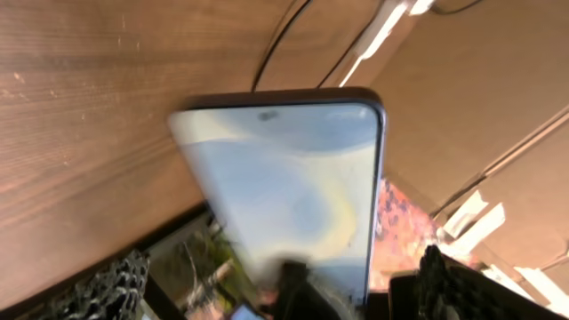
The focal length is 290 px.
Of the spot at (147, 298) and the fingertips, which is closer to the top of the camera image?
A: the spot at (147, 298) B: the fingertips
B

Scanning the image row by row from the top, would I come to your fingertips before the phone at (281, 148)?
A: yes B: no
B

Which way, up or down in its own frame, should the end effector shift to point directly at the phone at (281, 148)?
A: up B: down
A

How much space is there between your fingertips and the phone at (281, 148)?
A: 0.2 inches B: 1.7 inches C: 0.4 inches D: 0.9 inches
B

